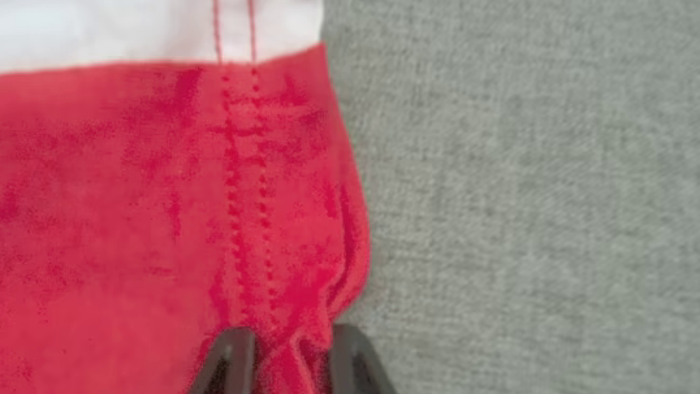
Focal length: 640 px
The estimated depth of pixel (424, 24) from the camera is 12.3 centimeters.
Pixel (366, 52) has a depth from the camera of 11.7 centimeters.
Looking through the camera, pixel (664, 368) is about 9.2 centimeters away.
The distance from pixel (366, 52) to pixel (679, 258) is 5.9 centimeters.
Looking through the camera, pixel (548, 311) is about 9.4 centimeters away.
Measured from the camera, pixel (679, 258) is 10.2 centimeters away.
